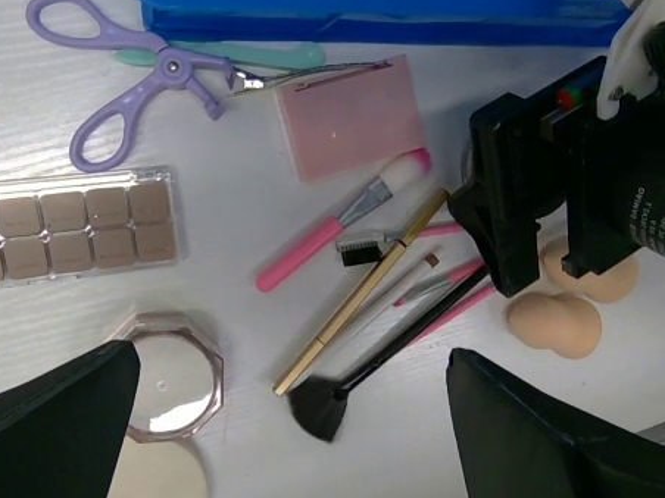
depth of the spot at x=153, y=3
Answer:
approx. 21.5 cm
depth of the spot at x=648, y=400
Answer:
approx. 42.5 cm
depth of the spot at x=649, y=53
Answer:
approx. 21.2 cm
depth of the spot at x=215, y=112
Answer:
approx. 30.3 cm
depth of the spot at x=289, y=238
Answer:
approx. 32.7 cm
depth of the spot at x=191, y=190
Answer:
approx. 30.8 cm
